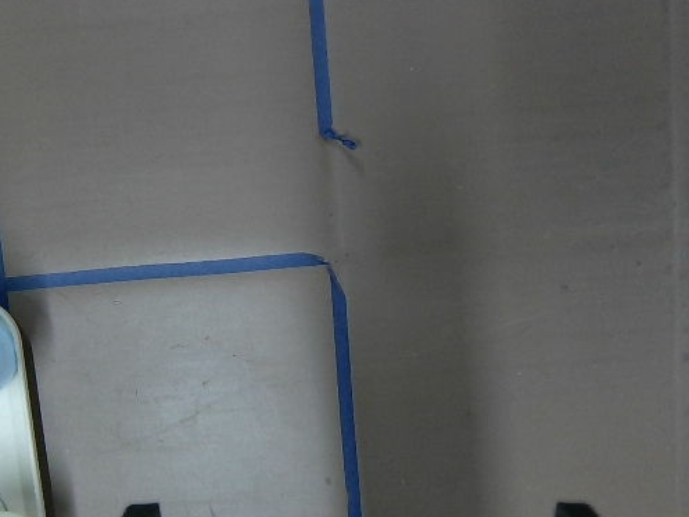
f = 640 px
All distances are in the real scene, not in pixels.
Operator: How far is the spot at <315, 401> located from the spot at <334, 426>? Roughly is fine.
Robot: Around 2 centimetres
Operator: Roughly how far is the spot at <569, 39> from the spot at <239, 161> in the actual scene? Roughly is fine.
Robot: Around 24 centimetres
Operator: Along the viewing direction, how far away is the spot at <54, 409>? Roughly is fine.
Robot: Around 46 centimetres
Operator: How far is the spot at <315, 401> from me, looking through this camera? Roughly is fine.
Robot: Around 46 centimetres
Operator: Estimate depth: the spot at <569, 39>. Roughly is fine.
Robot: Around 45 centimetres
